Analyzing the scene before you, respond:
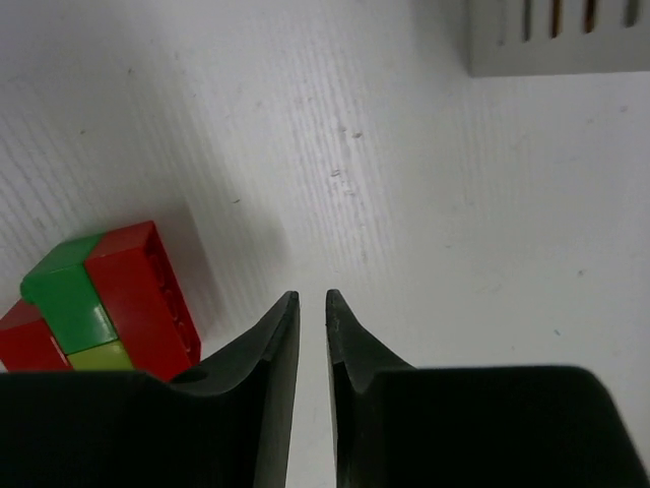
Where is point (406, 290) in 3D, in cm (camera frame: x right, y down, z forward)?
(4.2, 2.3, 21.1)

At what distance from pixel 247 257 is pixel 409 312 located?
93mm

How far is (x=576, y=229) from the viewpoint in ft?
0.746

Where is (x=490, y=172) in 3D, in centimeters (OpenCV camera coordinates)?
(8.1, -3.7, 19.9)

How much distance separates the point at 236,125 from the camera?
0.527 ft

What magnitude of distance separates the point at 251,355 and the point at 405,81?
0.136 meters

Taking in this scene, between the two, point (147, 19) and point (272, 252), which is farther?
point (272, 252)

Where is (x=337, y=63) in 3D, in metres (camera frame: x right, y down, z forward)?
(0.004, -0.074, 0.162)

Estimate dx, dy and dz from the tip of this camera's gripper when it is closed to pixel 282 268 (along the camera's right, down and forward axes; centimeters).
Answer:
(-1.5, -0.9, 3.9)

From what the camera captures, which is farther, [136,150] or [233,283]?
[233,283]

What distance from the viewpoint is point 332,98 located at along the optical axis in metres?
0.166

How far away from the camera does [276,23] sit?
0.496 feet

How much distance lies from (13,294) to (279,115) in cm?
13.0

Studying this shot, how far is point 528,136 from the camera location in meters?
0.197

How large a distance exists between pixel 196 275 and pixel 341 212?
71mm

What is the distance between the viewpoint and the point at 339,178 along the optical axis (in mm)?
180

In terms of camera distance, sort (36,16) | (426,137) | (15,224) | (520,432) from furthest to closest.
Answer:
(426,137) → (15,224) → (36,16) → (520,432)

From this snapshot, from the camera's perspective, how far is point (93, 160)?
5.97 inches

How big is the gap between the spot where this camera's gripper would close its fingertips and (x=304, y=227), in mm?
45

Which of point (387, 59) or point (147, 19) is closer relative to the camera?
point (147, 19)

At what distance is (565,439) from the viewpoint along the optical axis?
0.101ft

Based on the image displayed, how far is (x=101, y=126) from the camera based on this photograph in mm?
148

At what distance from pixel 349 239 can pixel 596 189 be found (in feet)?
0.475

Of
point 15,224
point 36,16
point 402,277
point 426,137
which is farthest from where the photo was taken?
point 402,277

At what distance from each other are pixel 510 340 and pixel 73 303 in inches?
9.10

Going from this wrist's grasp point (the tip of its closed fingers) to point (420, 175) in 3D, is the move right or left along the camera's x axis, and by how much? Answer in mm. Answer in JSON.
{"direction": "right", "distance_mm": 50}

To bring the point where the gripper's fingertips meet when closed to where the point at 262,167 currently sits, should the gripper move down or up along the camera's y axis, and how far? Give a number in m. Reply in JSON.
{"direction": "up", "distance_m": 0.053}
